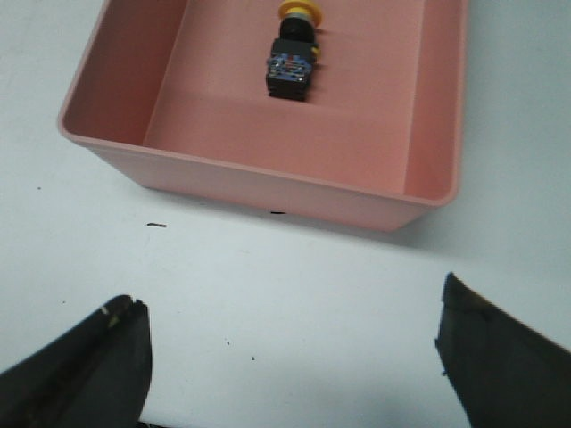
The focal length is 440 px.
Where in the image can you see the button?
(293, 55)

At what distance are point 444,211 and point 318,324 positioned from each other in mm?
135

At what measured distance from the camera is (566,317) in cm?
32.6

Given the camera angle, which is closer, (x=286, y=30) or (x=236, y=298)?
(x=236, y=298)

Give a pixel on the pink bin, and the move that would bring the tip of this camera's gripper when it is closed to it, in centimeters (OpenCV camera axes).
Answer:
(268, 183), offset (-1.2, -4.5, 15.5)

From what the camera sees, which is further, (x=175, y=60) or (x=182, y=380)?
(x=175, y=60)

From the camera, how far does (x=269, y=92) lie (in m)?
0.376

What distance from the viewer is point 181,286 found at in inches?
13.25

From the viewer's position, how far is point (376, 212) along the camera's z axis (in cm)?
28.8

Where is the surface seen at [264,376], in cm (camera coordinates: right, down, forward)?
(-1.3, 12.4, 31.6)

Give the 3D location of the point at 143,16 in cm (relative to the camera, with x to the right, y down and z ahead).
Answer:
(-10.7, -14.3, 33.9)

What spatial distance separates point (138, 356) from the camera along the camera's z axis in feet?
0.357

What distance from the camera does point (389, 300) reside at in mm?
331

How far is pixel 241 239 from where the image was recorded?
347 mm

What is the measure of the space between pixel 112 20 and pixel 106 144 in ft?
0.322

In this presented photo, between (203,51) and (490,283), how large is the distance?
308 mm

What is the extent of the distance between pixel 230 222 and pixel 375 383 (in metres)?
0.160

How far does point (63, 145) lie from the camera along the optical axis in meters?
0.374

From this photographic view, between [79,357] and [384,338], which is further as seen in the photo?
[384,338]
